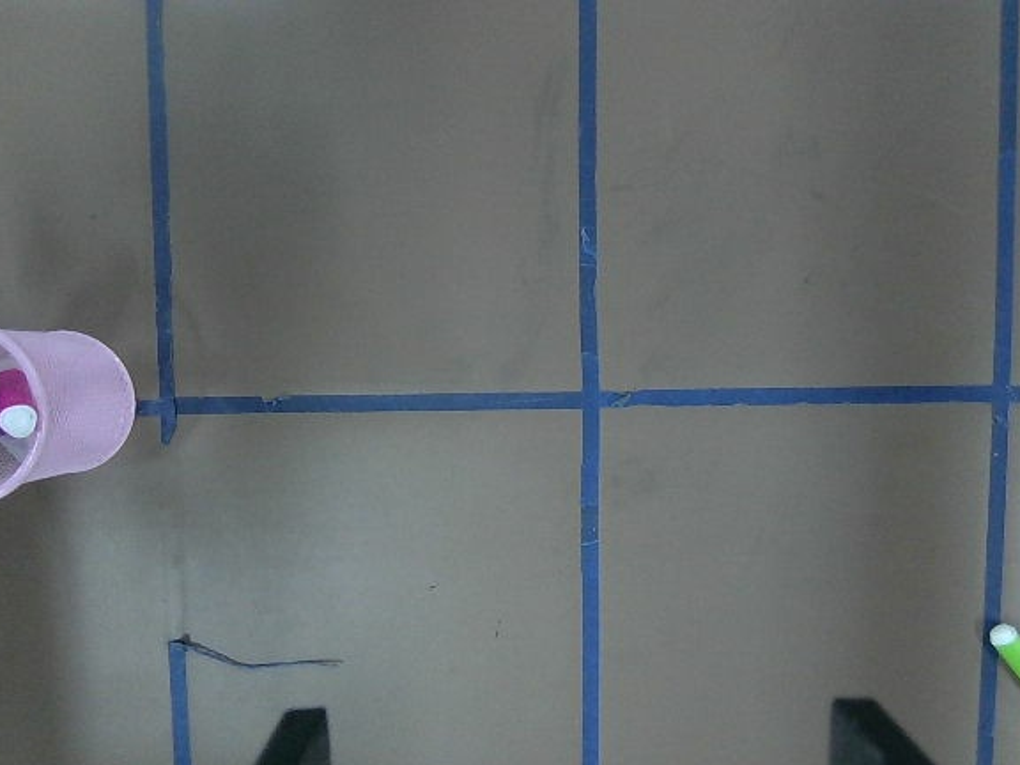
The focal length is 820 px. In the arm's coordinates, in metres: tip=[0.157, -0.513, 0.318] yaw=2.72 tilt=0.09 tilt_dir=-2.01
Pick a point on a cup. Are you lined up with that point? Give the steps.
Cup: at (50, 418)
Spot straight below the gripper: (538, 516)
Gap right in the picture ≈ -0.218 m
Gap up in the picture ≈ 0.063 m
Picture right, in the arm's axes = (cos(yaw), sin(yaw)) = (cos(2.72), sin(2.72)) = (-0.912, 0.409)
Picture up, in the arm's axes = (-sin(yaw), cos(yaw)) = (-0.409, -0.912)
Move = gap right × picture right + gap up × picture up = -0.218 × (-0.912, 0.409) + 0.063 × (-0.409, -0.912) = (0.173, -0.147) m
Target = tip + move = (0.157, -0.513) + (0.173, -0.147) = (0.330, -0.660) m
Distance to move = √(0.173² + (-0.147)²) = 0.227 m
Lined up (within 0.02 m)? 0.227 ≥ 0.02, so no
